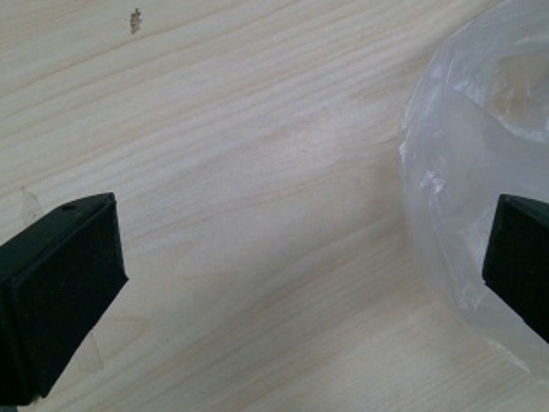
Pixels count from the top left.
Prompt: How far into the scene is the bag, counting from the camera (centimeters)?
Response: 17.3

